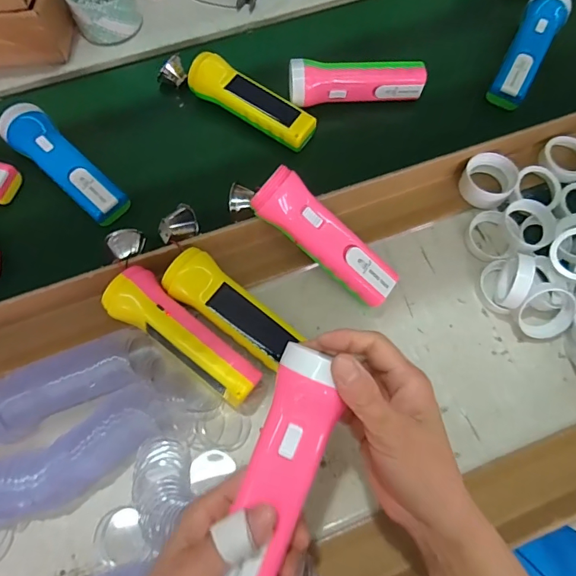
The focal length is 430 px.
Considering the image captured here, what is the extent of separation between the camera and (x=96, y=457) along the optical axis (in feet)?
1.232

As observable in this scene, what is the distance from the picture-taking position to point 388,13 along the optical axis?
1.893 feet

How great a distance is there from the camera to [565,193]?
0.455 meters

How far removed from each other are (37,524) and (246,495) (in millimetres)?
227

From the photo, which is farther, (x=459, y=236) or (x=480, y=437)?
(x=459, y=236)

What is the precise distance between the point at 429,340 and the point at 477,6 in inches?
19.31

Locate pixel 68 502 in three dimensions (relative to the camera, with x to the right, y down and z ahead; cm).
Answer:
(-18.7, 18.3, 37.8)

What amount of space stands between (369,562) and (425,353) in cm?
18.5

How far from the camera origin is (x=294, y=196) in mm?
376

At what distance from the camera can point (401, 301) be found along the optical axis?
0.432 meters

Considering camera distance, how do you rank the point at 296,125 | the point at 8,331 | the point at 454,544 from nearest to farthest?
the point at 454,544 < the point at 8,331 < the point at 296,125

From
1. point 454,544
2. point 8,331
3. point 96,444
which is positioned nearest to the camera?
point 454,544

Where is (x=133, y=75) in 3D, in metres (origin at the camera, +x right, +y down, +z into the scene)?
(-0.205, -0.284, 0.560)

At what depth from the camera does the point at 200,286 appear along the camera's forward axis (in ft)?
1.269

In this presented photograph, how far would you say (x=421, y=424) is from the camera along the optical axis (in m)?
0.256

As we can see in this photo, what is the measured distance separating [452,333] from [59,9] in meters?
0.615

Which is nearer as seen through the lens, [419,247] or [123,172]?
[419,247]

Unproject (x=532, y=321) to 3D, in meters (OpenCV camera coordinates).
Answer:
(0.247, 0.033, 0.428)

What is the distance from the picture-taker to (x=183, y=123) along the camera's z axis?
0.539m

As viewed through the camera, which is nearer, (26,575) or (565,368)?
(26,575)

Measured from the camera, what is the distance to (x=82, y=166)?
46.2 centimetres

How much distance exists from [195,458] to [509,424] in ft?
0.953

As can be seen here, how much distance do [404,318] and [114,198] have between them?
1.069ft
